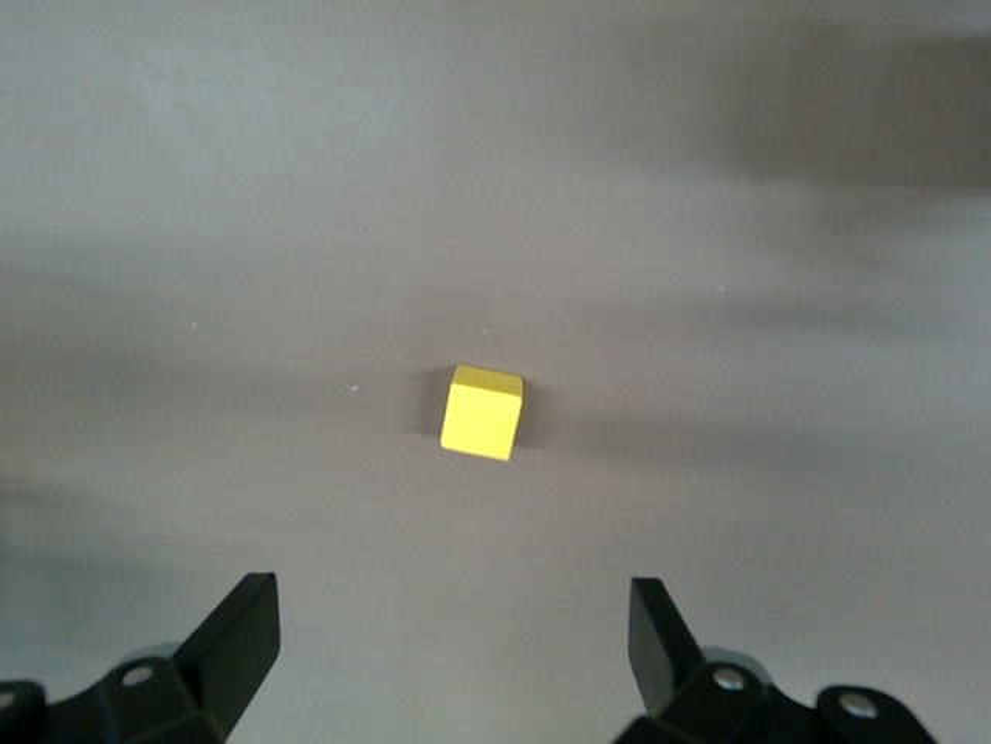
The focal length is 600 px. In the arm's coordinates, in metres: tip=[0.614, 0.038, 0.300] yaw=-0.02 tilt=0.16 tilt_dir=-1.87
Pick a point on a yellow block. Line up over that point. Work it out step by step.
Yellow block: at (482, 414)
Going straight down, the gripper lands at: (497, 348)
Offset right in the picture ≈ -0.009 m
Offset up in the picture ≈ -0.036 m
Picture right, in the arm's axes = (cos(yaw), sin(yaw)) = (cos(-0.02), sin(-0.02)) = (1.000, -0.020)
Picture up, in the arm's axes = (-sin(yaw), cos(yaw)) = (0.020, 1.000)
Move = offset right * picture right + offset up * picture up = -0.009 * (1.000, -0.020) + (-0.036) * (0.020, 1.000) = (-0.010, -0.036) m
Target = tip + move = (0.614, 0.038) + (-0.010, -0.036) = (0.604, 0.002) m
Distance to move = sqrt((-0.010)^2 + (-0.036)^2) = 0.037 m
Already lined up (within 0.02 m)? 0.037 >= 0.02, so no
